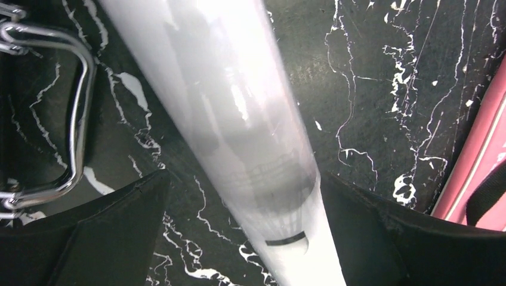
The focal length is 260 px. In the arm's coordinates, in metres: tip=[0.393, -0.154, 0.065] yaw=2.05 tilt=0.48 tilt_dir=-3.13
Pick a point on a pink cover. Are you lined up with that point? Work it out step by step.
Pink cover: at (484, 151)
Where the gripper would land: (244, 176)
Gap right in the image ≈ 0.234 m
Gap up in the image ≈ -0.025 m, ignoring height (the point only appears above the landing spot because of the viewpoint)
Image right, in the arm's axes = (cos(yaw), sin(yaw)) = (cos(2.05), sin(2.05)) = (-0.461, 0.887)
Image up, in the arm's axes = (-sin(yaw), cos(yaw)) = (-0.887, -0.461)
Move = gap right · image right + gap up · image up = 0.234 · (-0.461, 0.887) + (-0.025) · (-0.887, -0.461) = (-0.086, 0.219) m
New position = tip + move = (0.393, -0.154) + (-0.086, 0.219) = (0.307, 0.065) m
Distance to move = √((-0.086)² + 0.219²) = 0.235 m
Lined up (within 0.02 m)? 0.235 ≥ 0.02, so no
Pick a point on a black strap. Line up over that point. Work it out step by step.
Black strap: at (490, 190)
Where the gripper would land: (244, 176)
Gap right in the image ≈ 0.261 m
Gap up in the image ≈ -0.070 m
Image right, in the arm's axes = (cos(yaw), sin(yaw)) = (cos(2.05), sin(2.05)) = (-0.461, 0.887)
Image up, in the arm's axes = (-sin(yaw), cos(yaw)) = (-0.887, -0.461)
Move = gap right · image right + gap up · image up = 0.261 · (-0.461, 0.887) + (-0.070) · (-0.887, -0.461) = (-0.058, 0.264) m
New position = tip + move = (0.393, -0.154) + (-0.058, 0.264) = (0.335, 0.110) m
Distance to move = √((-0.058)² + 0.264²) = 0.270 m
Lined up before the move (within 0.02 m)? 0.270 ≥ 0.02, so no
